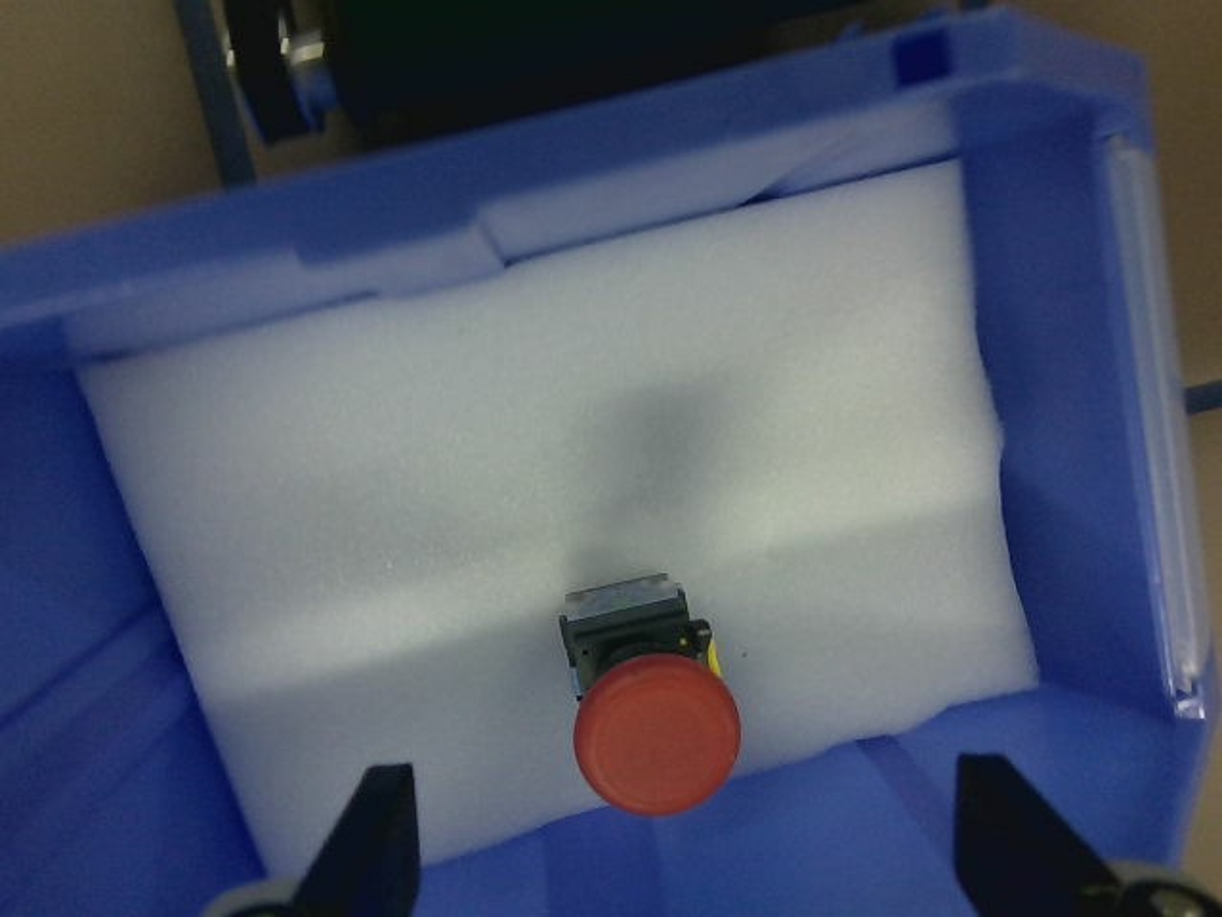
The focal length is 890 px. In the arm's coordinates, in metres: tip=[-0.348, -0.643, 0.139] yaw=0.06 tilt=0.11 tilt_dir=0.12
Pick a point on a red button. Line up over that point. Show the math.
Red button: pixel (655, 734)
Spot straight below the gripper: (651, 703)
Error right in the image ≈ 0.002 m
Error up in the image ≈ -0.007 m
Image right, in the arm's axes = (cos(yaw), sin(yaw)) = (cos(0.06), sin(0.06)) = (0.998, 0.060)
Image up, in the arm's axes = (-sin(yaw), cos(yaw)) = (-0.060, 0.998)
Move = error right · image right + error up · image up = 0.002 · (0.998, 0.060) + (-0.007) · (-0.060, 0.998) = (0.002, -0.007) m
New position = tip + move = (-0.348, -0.643) + (0.002, -0.007) = (-0.346, -0.650) m
Distance to move = √(0.002² + (-0.007)²) = 0.007 m
Lined up before the move (within 0.02 m)? 0.007 < 0.02, so yes
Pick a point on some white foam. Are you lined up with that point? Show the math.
White foam: pixel (736, 402)
Spot straight below the gripper: (651, 703)
Error right in the image ≈ 0.038 m
Error up in the image ≈ 0.063 m
Image right, in the arm's axes = (cos(yaw), sin(yaw)) = (cos(0.06), sin(0.06)) = (0.998, 0.060)
Image up, in the arm's axes = (-sin(yaw), cos(yaw)) = (-0.060, 0.998)
Move = error right · image right + error up · image up = 0.038 · (0.998, 0.060) + 0.063 · (-0.060, 0.998) = (0.034, 0.065) m
New position = tip + move = (-0.348, -0.643) + (0.034, 0.065) = (-0.314, -0.578) m
Distance to move = √(0.034² + 0.065²) = 0.073 m
Lined up (within 0.02 m)? 0.073 ≥ 0.02, so no
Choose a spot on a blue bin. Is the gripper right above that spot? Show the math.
Blue bin: pixel (121, 820)
Spot straight below the gripper: (651, 703)
Error right in the image ≈ -0.133 m
Error up in the image ≈ -0.039 m
Image right, in the arm's axes = (cos(yaw), sin(yaw)) = (cos(0.06), sin(0.06)) = (0.998, 0.060)
Image up, in the arm's axes = (-sin(yaw), cos(yaw)) = (-0.060, 0.998)
Move = error right · image right + error up · image up = -0.133 · (0.998, 0.060) + (-0.039) · (-0.060, 0.998) = (-0.130, -0.047) m
New position = tip + move = (-0.348, -0.643) + (-0.130, -0.047) = (-0.478, -0.690) m
Distance to move = √((-0.130)² + (-0.047)²) = 0.138 m
Lined up (within 0.02 m)? 0.138 ≥ 0.02, so no
